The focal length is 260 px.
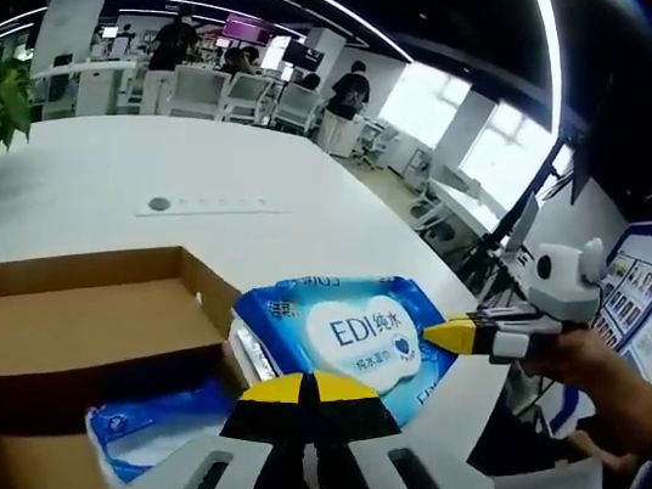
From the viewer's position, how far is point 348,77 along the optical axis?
116.60 inches

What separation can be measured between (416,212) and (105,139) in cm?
240.7

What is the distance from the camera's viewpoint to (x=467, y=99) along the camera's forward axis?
154.38 inches

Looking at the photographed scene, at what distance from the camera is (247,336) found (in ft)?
0.89

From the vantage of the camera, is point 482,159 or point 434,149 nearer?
point 482,159

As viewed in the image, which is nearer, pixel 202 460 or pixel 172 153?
pixel 202 460

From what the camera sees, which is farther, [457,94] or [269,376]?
[457,94]

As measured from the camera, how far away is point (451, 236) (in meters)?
2.37

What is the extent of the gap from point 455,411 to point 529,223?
2.755 ft

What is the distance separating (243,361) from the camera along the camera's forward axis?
0.25m

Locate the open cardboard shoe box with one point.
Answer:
(71, 322)

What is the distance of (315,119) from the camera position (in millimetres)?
3480

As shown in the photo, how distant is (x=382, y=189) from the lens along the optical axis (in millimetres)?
3822

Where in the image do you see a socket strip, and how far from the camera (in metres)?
[198,203], 0.419 metres

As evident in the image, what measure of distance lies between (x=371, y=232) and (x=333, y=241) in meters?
0.15

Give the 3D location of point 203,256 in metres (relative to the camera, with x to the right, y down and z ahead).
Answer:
(-0.172, 0.015, 0.334)

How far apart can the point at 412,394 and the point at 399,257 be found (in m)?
0.47

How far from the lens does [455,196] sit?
210.5 centimetres

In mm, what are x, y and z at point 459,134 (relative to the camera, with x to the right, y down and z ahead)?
(2587, -2145, 4163)
